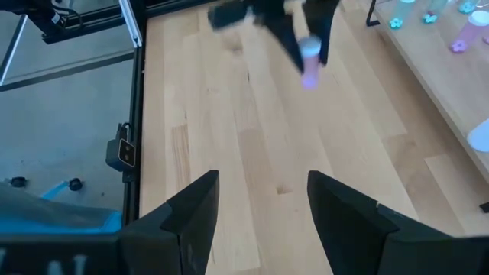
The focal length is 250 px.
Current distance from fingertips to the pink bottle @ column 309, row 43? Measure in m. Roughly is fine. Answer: roughly 0.21 meters
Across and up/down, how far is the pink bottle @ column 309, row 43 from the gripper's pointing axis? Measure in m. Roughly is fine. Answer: right by 0.06 meters, up by 0.05 meters
